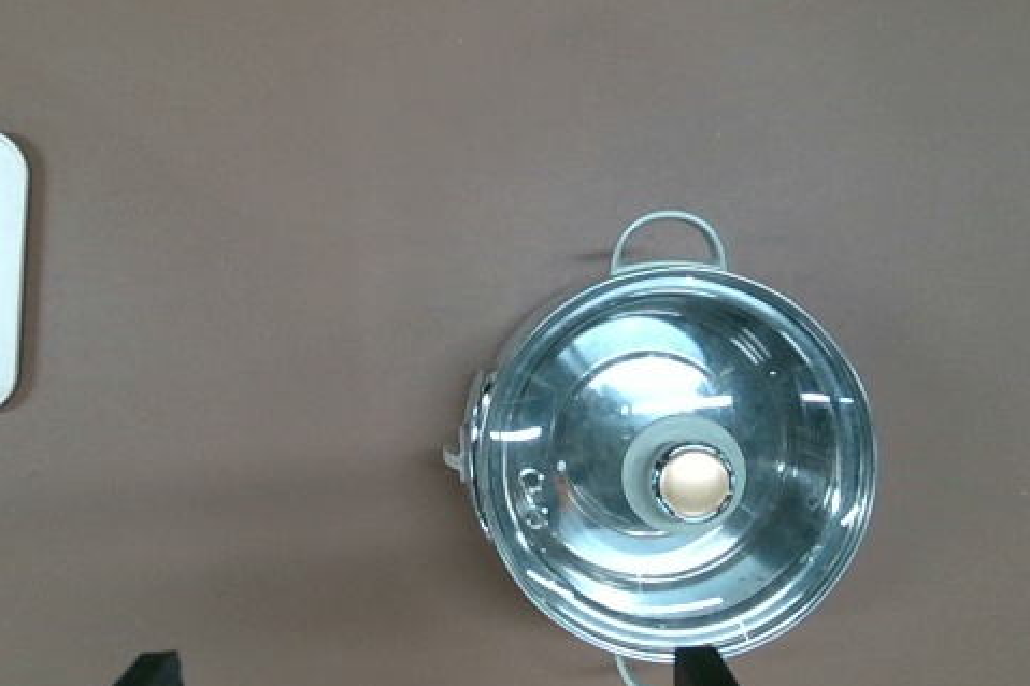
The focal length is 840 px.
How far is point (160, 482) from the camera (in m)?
0.65
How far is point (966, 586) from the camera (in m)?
0.63
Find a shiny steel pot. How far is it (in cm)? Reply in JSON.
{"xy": [663, 454], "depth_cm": 46.5}
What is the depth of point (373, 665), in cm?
64.8
